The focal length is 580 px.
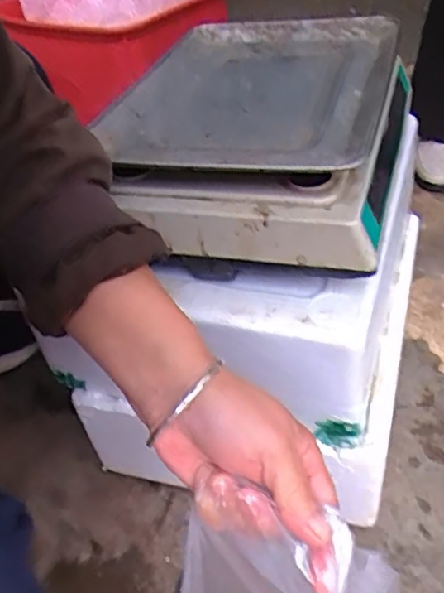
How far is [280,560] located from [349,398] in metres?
0.17

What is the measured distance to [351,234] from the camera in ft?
1.31

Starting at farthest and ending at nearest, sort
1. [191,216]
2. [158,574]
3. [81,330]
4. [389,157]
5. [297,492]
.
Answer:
[158,574], [389,157], [191,216], [81,330], [297,492]

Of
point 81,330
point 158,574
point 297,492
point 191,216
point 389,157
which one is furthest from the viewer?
point 158,574

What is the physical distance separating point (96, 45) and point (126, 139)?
0.45 meters

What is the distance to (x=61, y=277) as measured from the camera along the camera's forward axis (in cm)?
33.4

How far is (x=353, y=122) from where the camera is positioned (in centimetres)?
46.9

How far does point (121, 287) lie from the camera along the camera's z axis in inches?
13.16

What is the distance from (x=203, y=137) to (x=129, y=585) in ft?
1.42

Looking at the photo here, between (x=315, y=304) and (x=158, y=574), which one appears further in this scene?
(x=158, y=574)

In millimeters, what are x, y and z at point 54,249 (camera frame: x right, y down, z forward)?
(-96, -27, 342)

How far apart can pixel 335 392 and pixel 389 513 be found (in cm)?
22.0

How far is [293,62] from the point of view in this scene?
23.23 inches

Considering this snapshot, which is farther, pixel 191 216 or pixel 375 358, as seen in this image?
pixel 375 358

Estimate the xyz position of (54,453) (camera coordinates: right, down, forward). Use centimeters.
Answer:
(-19.9, 18.8, 70.9)

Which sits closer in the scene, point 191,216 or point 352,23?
point 191,216

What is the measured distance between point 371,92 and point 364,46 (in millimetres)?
129

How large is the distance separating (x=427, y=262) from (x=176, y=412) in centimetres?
66.6

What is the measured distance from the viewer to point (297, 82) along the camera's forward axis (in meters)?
0.55

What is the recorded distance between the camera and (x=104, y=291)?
1.088 feet

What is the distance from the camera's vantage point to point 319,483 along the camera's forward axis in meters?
0.32

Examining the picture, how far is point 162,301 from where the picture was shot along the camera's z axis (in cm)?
34.4

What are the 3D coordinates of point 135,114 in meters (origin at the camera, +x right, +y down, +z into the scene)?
(-0.079, -0.166, 0.535)
